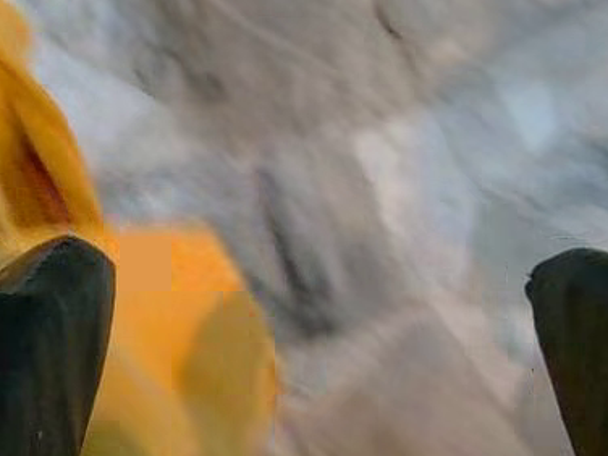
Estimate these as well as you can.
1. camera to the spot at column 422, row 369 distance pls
Around 0.867 m
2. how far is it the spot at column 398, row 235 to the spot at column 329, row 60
Around 0.293 m
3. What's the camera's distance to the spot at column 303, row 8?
Around 1.038 m
